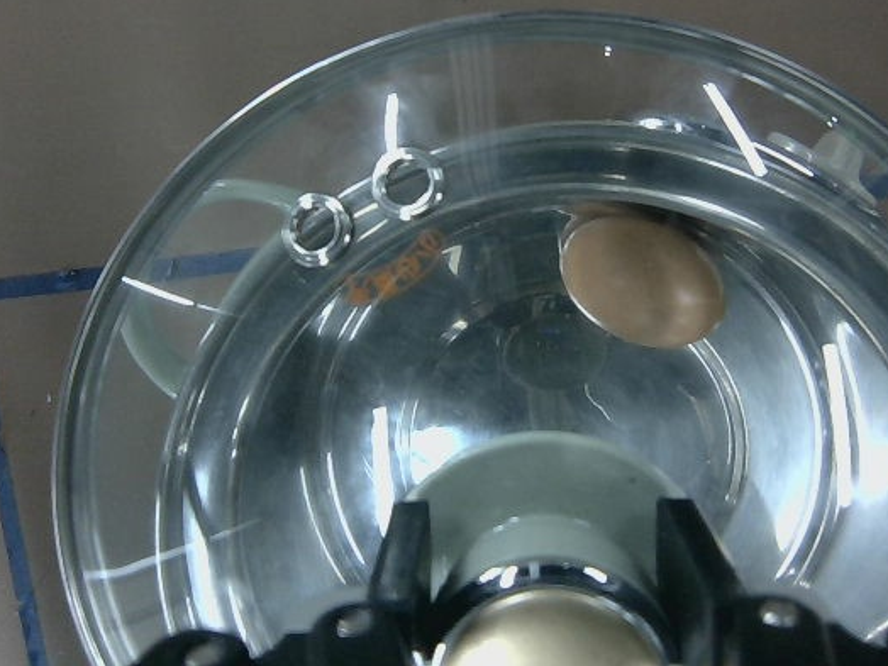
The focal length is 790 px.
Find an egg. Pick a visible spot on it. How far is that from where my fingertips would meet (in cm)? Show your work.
Where the fingertips would meet: pixel (541, 544), depth ~ 16.0 cm
Egg: pixel (639, 275), depth ~ 26.0 cm
Ahead = object depth - fingertip depth = 26.0 - 16.0 = 10.0 cm
Right of the fingertips ~ 4.0 cm
Down from the fingertips ~ -5.3 cm
Total distance = sqrt(ahead**2 + right**2 + down**2) = sqrt(10.0**2 + 4.0**2 + (-5.3)**2) = 12.0 cm
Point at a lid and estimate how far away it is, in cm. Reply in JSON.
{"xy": [243, 412], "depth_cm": 22.6}
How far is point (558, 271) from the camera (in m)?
0.278
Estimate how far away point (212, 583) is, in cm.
22.6
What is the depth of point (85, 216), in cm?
35.7
